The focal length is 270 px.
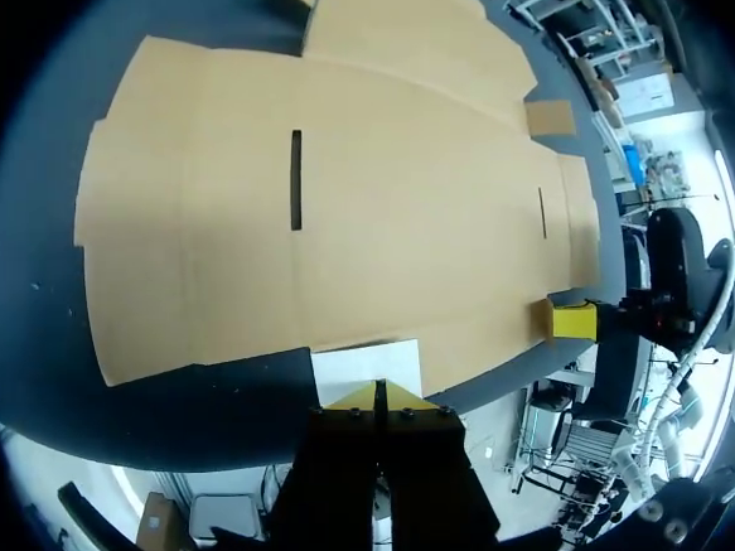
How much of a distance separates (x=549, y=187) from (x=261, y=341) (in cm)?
26.3

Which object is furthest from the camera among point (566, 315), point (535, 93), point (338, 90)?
point (535, 93)

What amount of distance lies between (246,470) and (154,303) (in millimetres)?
875

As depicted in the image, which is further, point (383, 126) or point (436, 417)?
point (383, 126)

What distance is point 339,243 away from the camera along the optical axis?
0.110 m

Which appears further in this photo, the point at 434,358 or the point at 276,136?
the point at 434,358

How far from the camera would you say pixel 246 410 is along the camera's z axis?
0.288ft

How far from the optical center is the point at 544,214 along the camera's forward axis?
18.9cm

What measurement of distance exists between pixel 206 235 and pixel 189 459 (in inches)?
3.72

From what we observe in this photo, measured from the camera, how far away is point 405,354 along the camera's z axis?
118 mm

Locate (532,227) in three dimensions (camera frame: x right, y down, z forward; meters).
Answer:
(0.129, -0.040, 0.177)

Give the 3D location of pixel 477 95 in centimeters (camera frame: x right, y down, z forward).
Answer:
(8.6, -14.9, 16.7)

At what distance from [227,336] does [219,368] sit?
0.045 feet

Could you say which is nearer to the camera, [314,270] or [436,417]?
[436,417]

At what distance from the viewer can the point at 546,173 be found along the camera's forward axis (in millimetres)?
202

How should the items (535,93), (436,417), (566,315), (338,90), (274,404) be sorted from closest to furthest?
(436,417) < (274,404) < (338,90) < (566,315) < (535,93)

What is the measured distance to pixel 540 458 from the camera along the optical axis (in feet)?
3.430

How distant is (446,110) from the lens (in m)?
0.148

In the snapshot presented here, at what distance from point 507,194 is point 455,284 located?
0.088m

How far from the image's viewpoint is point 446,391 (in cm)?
13.0

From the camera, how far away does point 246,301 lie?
0.092 meters

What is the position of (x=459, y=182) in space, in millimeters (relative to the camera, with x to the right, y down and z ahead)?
(54, -56, 145)

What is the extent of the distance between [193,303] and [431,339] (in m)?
0.109
